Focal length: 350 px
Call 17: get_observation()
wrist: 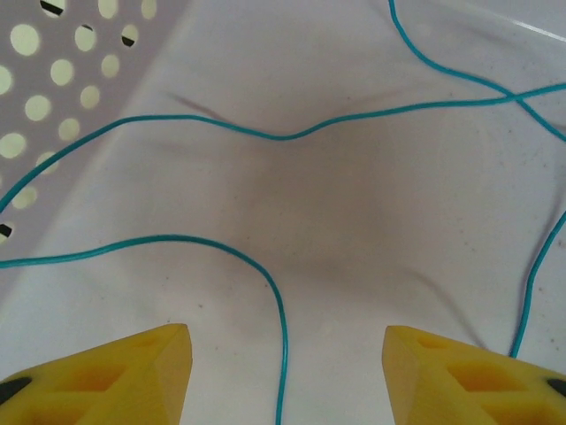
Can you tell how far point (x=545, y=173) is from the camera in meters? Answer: about 0.136 m
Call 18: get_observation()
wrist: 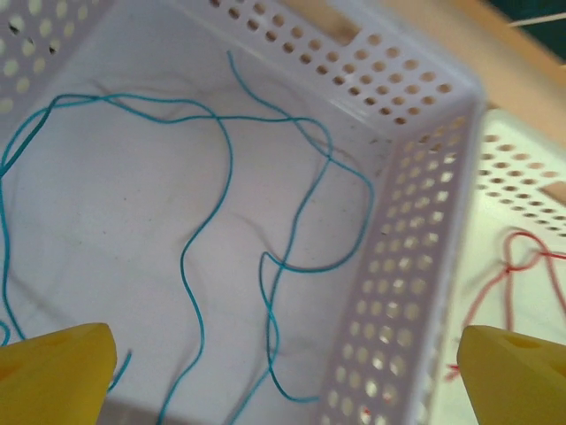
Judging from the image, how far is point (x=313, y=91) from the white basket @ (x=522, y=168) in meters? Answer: about 0.165 m
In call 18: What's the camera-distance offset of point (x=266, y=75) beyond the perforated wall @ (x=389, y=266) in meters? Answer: about 0.041 m
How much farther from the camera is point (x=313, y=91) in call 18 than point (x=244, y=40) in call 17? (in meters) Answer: 0.116 m
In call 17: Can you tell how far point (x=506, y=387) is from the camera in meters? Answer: about 0.067 m
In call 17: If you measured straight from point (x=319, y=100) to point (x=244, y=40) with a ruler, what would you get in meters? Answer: about 0.045 m
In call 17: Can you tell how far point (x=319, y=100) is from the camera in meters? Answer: about 0.148 m
